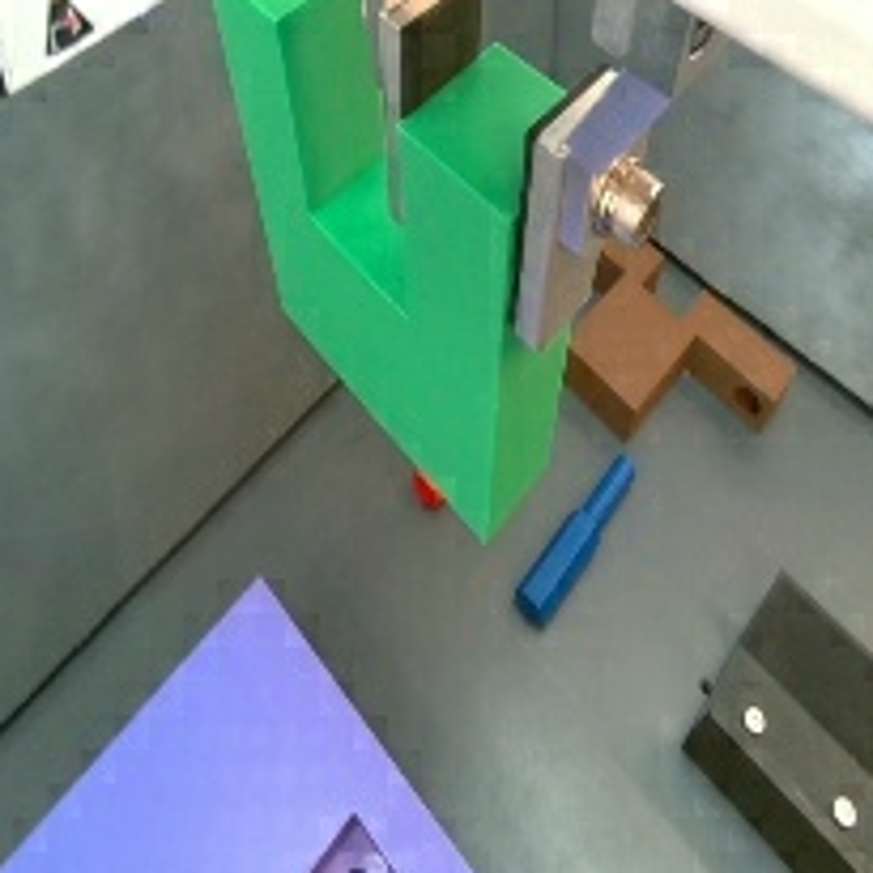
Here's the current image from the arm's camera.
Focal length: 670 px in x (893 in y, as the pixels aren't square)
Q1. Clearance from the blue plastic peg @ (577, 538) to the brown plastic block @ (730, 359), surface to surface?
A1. 8.1 centimetres

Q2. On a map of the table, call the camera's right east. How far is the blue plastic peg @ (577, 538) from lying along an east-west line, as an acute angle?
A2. 46 degrees

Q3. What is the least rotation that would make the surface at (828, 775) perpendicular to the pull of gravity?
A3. 1 degree

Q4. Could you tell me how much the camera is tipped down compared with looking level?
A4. 59 degrees

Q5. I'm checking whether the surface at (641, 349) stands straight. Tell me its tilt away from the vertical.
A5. 90 degrees

